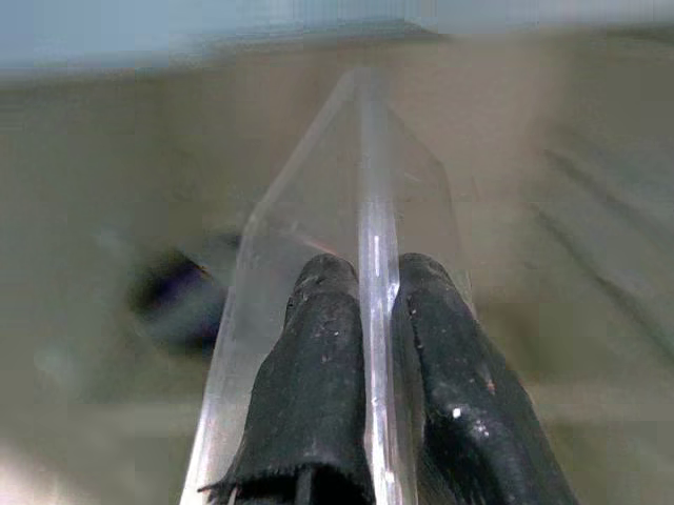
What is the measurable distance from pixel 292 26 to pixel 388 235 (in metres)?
0.074

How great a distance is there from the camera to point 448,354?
6.2 centimetres

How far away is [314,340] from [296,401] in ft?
0.034

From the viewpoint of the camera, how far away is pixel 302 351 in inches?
2.47

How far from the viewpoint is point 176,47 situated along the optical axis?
13.0cm

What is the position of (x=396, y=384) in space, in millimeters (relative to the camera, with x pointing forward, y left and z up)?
(71, -11, -23)

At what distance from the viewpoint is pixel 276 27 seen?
12.5 cm

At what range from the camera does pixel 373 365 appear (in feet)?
0.237

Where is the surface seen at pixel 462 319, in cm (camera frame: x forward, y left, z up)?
(6.9, -2.1, -1.2)

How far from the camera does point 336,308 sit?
7.1 centimetres

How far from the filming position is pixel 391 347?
0.075 metres

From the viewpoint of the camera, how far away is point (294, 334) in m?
0.068

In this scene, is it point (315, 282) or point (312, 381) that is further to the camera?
point (315, 282)

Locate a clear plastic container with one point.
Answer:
[306,221]

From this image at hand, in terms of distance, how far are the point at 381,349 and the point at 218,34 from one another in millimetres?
107
